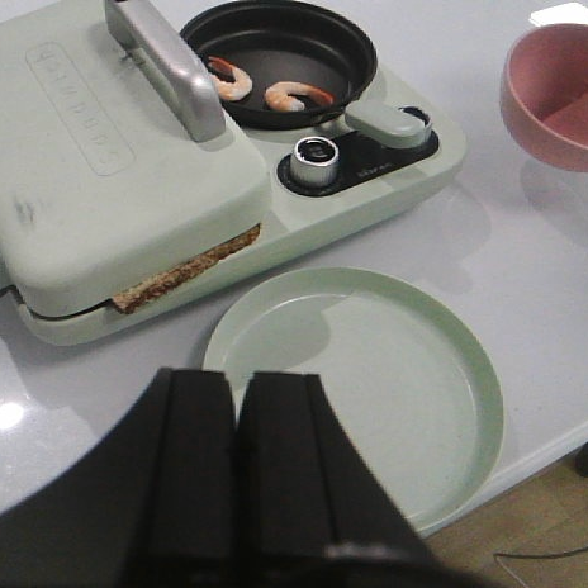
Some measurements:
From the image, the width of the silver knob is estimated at 33 mm.
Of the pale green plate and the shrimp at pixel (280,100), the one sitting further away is the shrimp.
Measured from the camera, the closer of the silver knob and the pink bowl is the silver knob.
